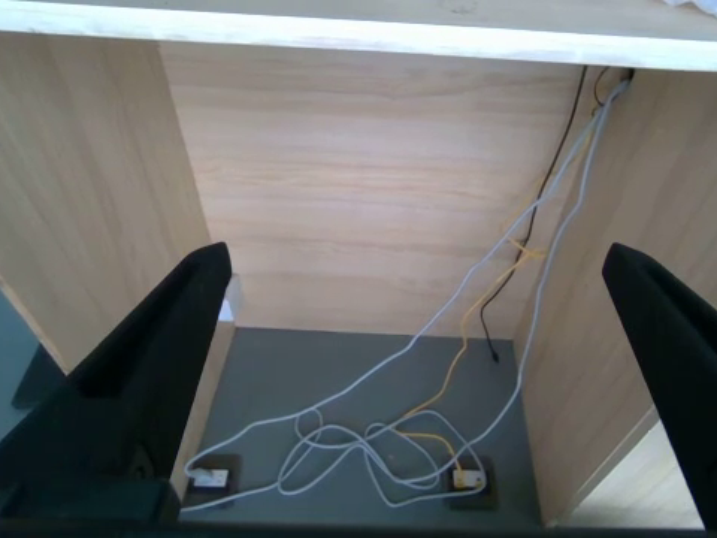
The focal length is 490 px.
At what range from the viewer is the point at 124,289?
2.513 ft

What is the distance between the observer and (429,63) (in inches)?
32.17

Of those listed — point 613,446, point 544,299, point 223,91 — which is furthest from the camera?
point 544,299

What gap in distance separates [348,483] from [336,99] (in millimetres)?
767

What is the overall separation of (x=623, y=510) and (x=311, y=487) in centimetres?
60.0

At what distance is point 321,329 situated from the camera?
4.278 feet

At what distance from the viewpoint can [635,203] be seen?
711 millimetres

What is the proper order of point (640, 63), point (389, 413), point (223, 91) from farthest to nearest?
point (389, 413) → point (223, 91) → point (640, 63)

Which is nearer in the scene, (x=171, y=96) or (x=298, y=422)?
(x=171, y=96)

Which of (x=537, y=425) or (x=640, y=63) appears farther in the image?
(x=537, y=425)

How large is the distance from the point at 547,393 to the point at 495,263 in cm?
29.3

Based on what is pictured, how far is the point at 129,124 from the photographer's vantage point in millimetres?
756

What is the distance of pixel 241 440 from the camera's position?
1.125 metres

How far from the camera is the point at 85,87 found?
2.140 ft

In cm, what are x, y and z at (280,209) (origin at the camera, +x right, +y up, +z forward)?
(-15.6, 11.6, 104.0)

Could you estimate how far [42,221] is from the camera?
59.3 cm

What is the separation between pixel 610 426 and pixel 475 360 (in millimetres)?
489

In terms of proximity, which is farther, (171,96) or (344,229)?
(344,229)

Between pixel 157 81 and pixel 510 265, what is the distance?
76.4 cm

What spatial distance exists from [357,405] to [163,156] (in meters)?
0.673

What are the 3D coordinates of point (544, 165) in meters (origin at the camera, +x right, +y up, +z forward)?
(0.345, 0.189, 0.919)

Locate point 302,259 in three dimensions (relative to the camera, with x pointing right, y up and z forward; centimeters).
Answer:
(-12.1, 1.7, 113.2)

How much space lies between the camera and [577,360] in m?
0.878
